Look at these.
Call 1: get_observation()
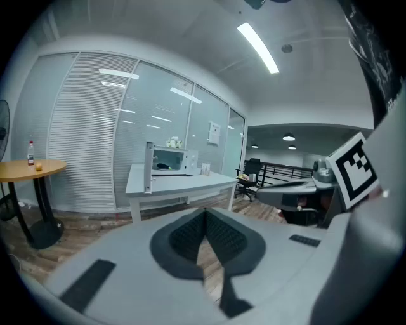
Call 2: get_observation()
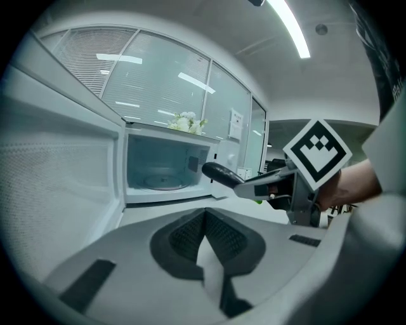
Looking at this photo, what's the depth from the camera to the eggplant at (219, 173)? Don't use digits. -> twenty-one centimetres
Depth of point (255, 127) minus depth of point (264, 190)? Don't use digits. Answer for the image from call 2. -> one hundred eighty-two centimetres
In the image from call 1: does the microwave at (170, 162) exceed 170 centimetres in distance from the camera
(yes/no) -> no
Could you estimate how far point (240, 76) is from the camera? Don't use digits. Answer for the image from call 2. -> one hundred forty centimetres
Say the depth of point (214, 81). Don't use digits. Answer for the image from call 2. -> one hundred ten centimetres
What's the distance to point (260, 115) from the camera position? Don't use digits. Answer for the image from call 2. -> two hundred six centimetres
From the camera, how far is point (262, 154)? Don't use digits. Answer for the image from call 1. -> four hundred two centimetres
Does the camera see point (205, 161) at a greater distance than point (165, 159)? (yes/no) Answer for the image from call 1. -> yes
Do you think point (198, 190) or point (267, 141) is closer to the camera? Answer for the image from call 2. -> point (198, 190)
